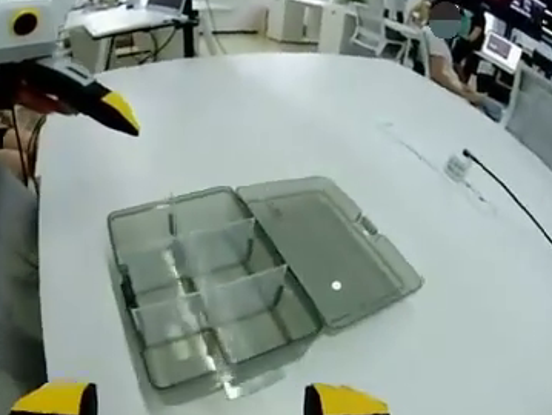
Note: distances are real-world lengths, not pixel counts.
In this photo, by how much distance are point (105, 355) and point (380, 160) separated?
0.450m

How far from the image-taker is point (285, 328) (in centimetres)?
24.7

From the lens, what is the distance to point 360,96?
0.718 metres

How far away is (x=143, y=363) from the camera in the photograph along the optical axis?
0.202 metres

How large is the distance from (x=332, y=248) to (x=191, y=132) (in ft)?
0.961

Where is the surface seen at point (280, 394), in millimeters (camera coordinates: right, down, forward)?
(9, 133, 207)

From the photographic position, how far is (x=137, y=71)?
70.9cm

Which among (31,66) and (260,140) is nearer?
(31,66)

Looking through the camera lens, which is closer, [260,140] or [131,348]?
[131,348]

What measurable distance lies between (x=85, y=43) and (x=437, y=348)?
9.416 feet

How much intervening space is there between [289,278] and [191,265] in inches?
3.63

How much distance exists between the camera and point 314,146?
48.5cm

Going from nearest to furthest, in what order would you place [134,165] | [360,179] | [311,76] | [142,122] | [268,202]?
1. [268,202]
2. [134,165]
3. [360,179]
4. [142,122]
5. [311,76]

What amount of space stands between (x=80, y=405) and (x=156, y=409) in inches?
5.52

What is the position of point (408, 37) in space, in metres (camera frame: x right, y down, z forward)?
(1.527, -1.834, 2.993)

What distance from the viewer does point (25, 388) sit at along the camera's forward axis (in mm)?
162

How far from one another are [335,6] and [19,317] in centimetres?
427.7

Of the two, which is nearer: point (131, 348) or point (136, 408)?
point (136, 408)

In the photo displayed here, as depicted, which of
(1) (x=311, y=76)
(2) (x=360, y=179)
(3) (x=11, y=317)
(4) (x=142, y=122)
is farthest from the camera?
(1) (x=311, y=76)

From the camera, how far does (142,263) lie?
0.234m

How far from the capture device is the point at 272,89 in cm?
66.3

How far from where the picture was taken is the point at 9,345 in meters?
0.178

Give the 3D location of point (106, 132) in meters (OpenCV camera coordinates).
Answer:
(-0.260, -0.125, 0.455)
